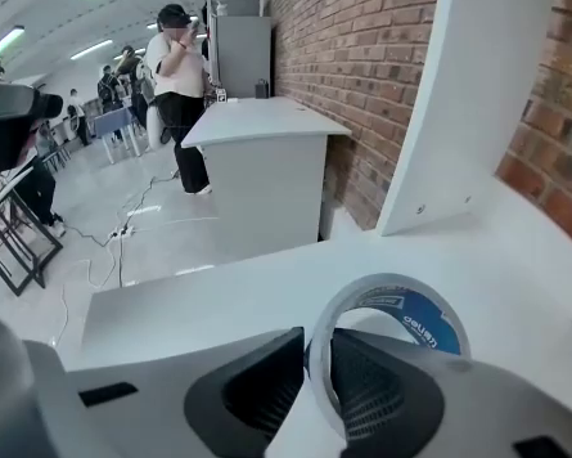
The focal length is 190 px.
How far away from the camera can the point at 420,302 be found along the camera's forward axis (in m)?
0.11

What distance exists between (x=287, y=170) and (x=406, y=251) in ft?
2.06

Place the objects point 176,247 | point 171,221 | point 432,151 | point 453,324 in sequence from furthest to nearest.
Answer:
point 171,221
point 176,247
point 432,151
point 453,324

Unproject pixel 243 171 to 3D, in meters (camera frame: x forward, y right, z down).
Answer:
(0.733, -0.164, -0.217)

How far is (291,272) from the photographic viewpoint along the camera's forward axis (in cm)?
20.4

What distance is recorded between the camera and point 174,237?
141.9 cm

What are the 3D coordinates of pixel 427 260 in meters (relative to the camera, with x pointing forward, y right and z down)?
(0.203, 0.176, 0.039)

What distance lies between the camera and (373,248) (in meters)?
0.22

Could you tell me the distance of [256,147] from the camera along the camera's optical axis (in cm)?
67.6

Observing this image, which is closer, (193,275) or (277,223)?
(193,275)

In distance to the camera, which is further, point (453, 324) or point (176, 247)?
point (176, 247)

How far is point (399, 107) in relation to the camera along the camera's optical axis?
1.543 feet

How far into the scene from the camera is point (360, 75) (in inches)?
23.27

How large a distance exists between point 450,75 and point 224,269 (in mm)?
291

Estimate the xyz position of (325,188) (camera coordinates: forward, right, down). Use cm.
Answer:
(112.7, 23.3, -24.3)

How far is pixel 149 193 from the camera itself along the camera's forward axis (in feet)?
6.24

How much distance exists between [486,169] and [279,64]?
1.98m

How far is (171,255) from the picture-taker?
1296 millimetres

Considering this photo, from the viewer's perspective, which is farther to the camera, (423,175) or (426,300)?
(423,175)

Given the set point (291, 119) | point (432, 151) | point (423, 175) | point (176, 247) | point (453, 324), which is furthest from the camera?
point (176, 247)

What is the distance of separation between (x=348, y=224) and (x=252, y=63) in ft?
6.05

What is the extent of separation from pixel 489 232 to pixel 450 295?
0.637 feet

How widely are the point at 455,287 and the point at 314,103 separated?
118.4cm
